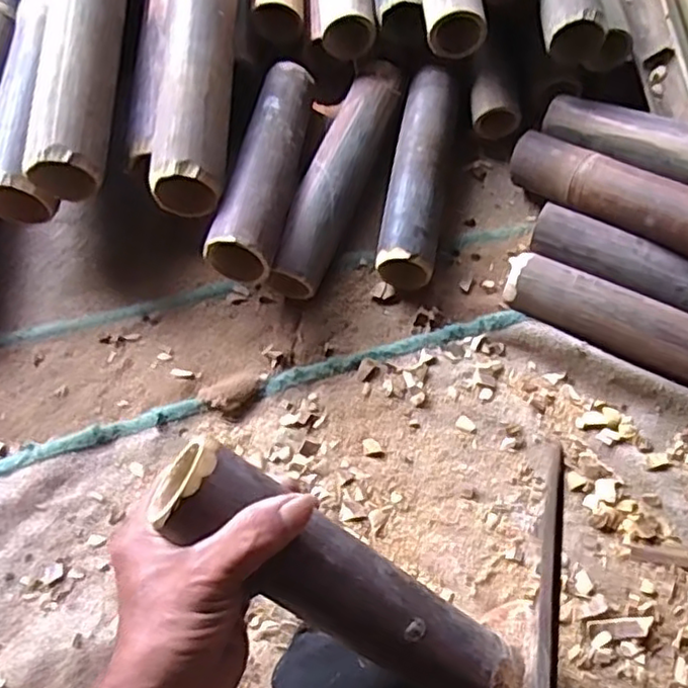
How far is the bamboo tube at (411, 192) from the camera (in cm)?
67.6
